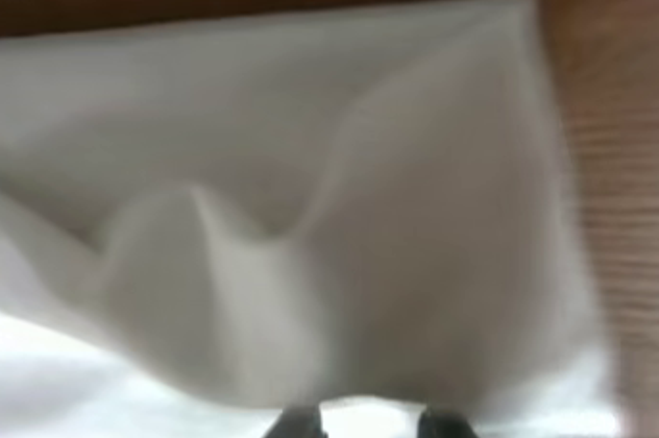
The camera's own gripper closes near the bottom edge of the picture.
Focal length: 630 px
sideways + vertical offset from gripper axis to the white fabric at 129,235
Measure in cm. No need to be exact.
left 4cm, up 2cm
